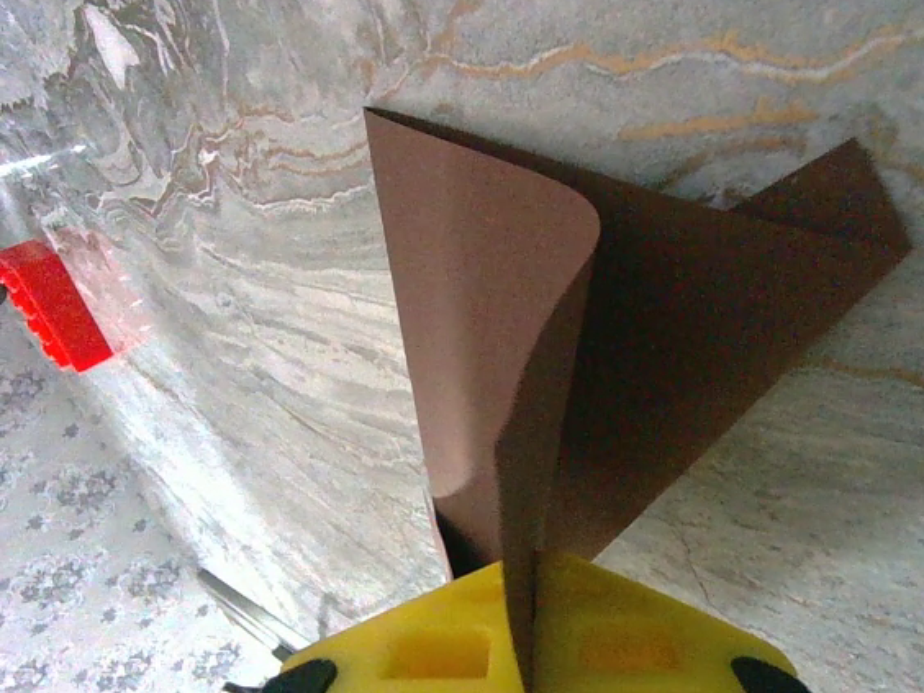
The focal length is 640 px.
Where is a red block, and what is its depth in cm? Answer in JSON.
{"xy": [41, 289], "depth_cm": 31.3}
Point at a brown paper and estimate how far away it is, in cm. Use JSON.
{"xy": [580, 362], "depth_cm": 9.5}
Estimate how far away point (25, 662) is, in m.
0.582
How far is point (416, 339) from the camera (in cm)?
12.6
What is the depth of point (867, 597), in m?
0.090
